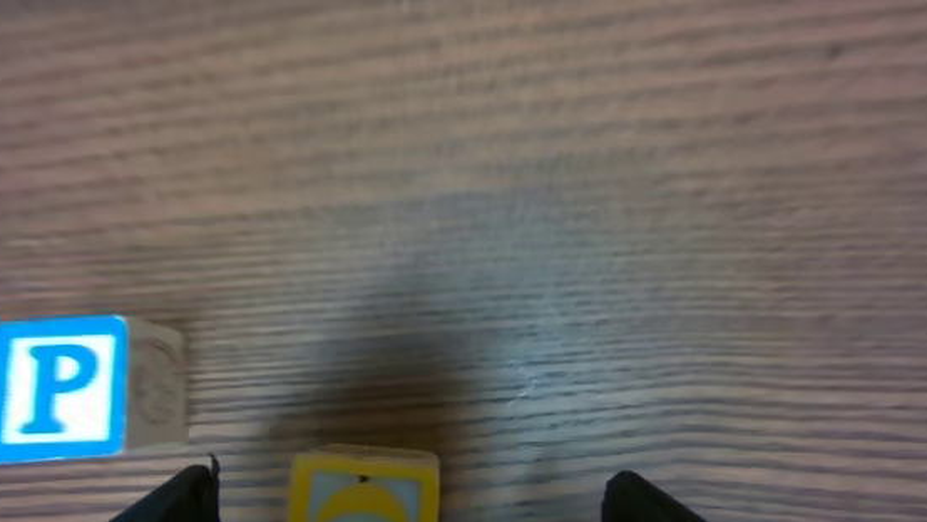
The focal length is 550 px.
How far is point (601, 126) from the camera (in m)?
0.15
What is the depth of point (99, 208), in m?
0.15
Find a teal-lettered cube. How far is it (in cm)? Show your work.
Pixel: (86, 370)
Opposite edges: (78, 316), (87, 457)
Size in the image = sqrt((87 - 78)**2 + (457 - 316)**2) = 141 px
True size ~ 3.0 cm
Distance = focal length * true size / size in the image = 550 * 3.0 / 141 = 11.7 cm
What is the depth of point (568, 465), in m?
0.14
